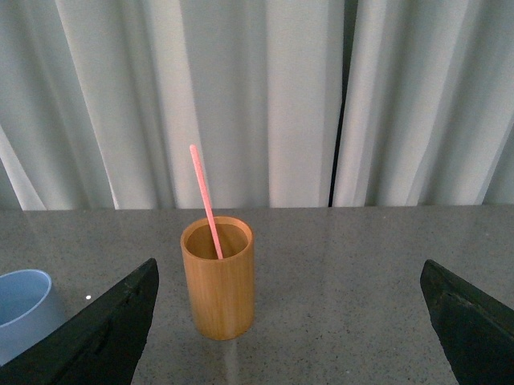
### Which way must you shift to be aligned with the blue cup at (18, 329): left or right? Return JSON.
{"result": "left"}

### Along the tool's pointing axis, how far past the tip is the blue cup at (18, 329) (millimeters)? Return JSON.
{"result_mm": 111}

